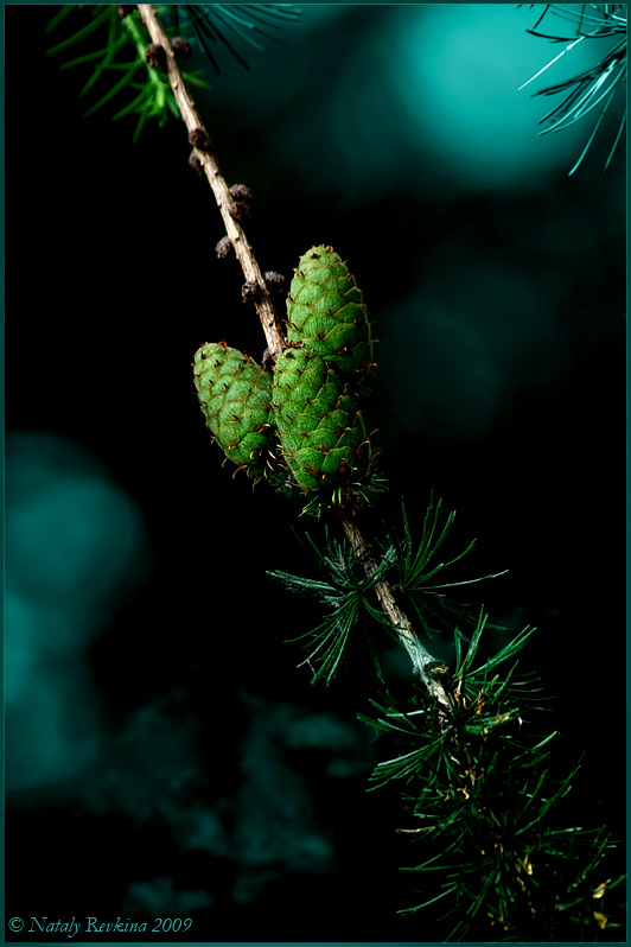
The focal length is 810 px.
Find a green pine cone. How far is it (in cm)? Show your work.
Location: (317, 421)
Endpoints: (289, 347), (339, 484)
Size in the image = √((339 − 289)² + (484 − 347)²) = 146 px
Real size ≈ 3.0 cm
Depth = focal length × real size / size in the image = 810 × 3.0 / 146 = 16.6 cm
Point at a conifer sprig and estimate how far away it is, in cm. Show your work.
Location: (447, 710)
Endpoints: (141, 5), (554, 938)
Size in the image = √((554 − 141)² + (938 − 5)²) = 1020 px
Real size ≈ 20.9 cm
Depth = focal length × real size / size in the image = 810 × 20.9 / 1020 = 16.6 cm
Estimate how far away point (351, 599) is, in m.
0.178
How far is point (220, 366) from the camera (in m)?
0.184
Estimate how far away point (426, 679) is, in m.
0.170
